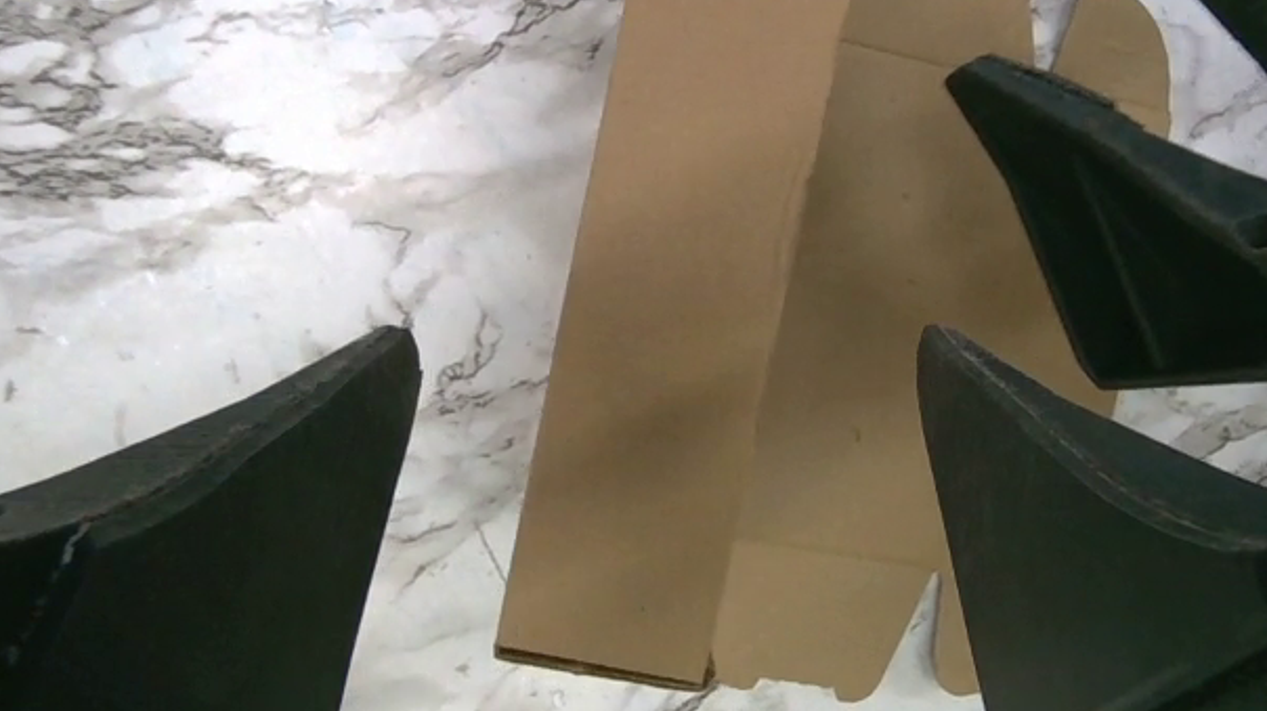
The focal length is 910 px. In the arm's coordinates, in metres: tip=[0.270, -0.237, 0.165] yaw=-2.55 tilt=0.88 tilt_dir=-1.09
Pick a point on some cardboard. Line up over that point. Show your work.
Cardboard: pixel (754, 365)
Spot straight below the gripper: (643, 314)
Error right in the picture ≈ 0.025 m
Error up in the picture ≈ -0.012 m
Picture right, in the arm's axes = (cos(yaw), sin(yaw)) = (cos(-2.55), sin(-2.55)) = (-0.830, -0.558)
Picture up, in the arm's axes = (-sin(yaw), cos(yaw)) = (0.558, -0.830)
Move = error right · picture right + error up · picture up = 0.025 · (-0.830, -0.558) + (-0.012) · (0.558, -0.830) = (-0.027, -0.004) m
New position = tip + move = (0.270, -0.237) + (-0.027, -0.004) = (0.243, -0.241) m
Distance to move = √((-0.027)² + (-0.004)²) = 0.027 m
Lined up before the move (within 0.02 m)? 0.027 ≥ 0.02, so no
